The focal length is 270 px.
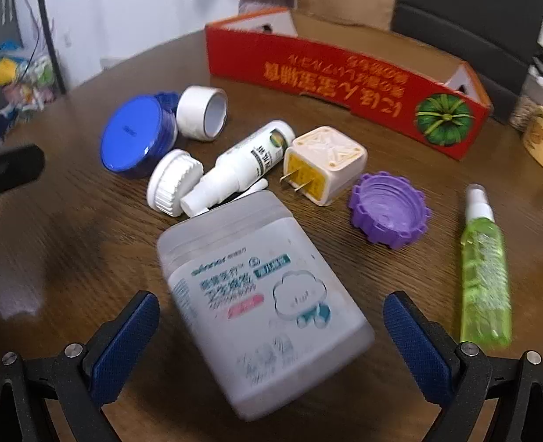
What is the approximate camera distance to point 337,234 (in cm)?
16.5

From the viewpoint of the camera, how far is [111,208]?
0.17m

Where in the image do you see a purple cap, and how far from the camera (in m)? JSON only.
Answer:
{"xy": [390, 209], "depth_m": 0.156}

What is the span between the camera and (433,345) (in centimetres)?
6.7

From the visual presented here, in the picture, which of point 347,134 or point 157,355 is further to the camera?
point 347,134

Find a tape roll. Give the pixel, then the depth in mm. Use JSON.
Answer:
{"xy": [204, 112], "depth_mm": 186}

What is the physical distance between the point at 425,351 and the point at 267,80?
0.964ft

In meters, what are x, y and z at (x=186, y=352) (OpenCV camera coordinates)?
(-0.042, 0.065, 0.117)

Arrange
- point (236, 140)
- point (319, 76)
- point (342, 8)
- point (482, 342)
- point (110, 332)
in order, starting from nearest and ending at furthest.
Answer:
point (110, 332) < point (482, 342) < point (236, 140) < point (319, 76) < point (342, 8)

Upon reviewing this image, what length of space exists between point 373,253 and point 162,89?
0.30 metres

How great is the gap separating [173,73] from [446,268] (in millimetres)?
386

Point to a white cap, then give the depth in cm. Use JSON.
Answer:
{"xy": [173, 187], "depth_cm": 14.1}

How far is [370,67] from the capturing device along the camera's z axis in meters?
0.21

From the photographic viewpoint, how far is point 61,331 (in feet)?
0.37

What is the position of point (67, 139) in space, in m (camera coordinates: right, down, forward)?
(-0.225, -0.087, 0.225)

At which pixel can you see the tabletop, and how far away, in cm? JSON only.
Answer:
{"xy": [57, 231], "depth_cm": 15.4}

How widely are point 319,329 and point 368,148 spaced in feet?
0.60

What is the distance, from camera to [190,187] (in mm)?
153

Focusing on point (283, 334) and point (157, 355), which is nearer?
point (283, 334)

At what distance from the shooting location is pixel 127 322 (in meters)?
0.08

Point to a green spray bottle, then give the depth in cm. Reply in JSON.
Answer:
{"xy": [485, 271], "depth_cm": 12.0}

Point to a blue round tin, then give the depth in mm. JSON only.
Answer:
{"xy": [136, 139], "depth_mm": 170}

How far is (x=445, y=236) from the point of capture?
0.547 feet
